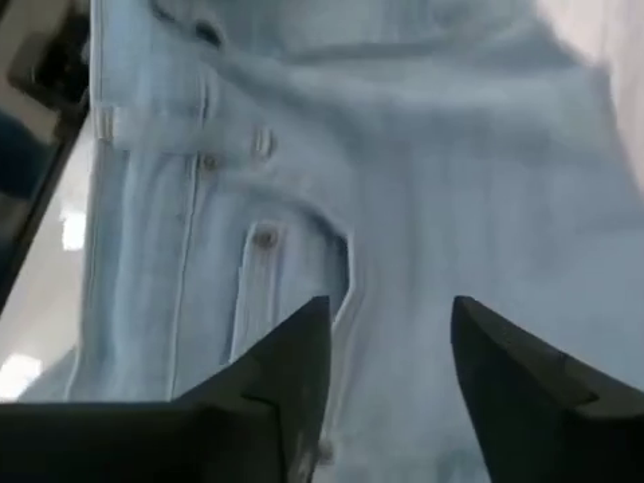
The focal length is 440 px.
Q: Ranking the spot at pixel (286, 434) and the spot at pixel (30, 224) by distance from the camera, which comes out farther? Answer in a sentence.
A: Looking at the spot at pixel (286, 434) and the spot at pixel (30, 224), the one further back is the spot at pixel (30, 224).
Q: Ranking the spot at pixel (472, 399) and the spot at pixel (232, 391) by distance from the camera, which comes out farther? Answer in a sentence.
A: Looking at the spot at pixel (472, 399) and the spot at pixel (232, 391), the one further back is the spot at pixel (472, 399).
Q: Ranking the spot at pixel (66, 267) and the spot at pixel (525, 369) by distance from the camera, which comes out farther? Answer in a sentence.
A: Looking at the spot at pixel (66, 267) and the spot at pixel (525, 369), the one further back is the spot at pixel (66, 267).
